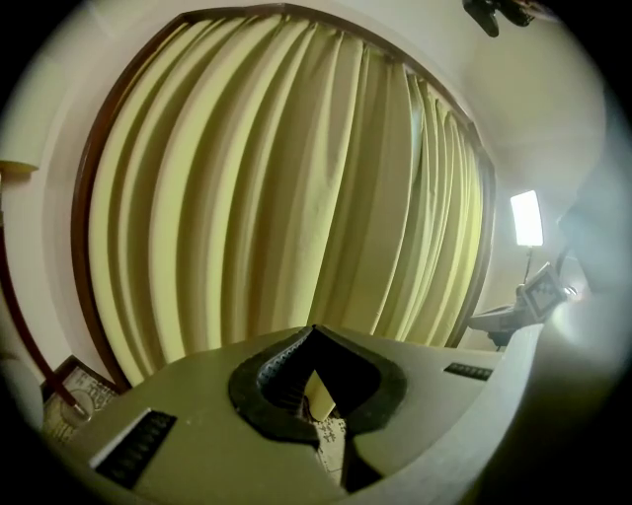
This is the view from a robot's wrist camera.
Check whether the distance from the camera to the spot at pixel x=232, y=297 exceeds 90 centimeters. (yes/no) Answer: No.
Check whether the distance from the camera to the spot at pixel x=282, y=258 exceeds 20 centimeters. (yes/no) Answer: Yes.
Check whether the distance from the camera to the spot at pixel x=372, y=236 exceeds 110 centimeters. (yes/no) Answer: No.
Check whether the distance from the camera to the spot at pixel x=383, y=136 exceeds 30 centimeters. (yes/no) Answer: Yes.
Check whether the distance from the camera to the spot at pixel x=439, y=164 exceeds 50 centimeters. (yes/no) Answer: Yes.
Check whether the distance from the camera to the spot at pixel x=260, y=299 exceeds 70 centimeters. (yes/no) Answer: No.
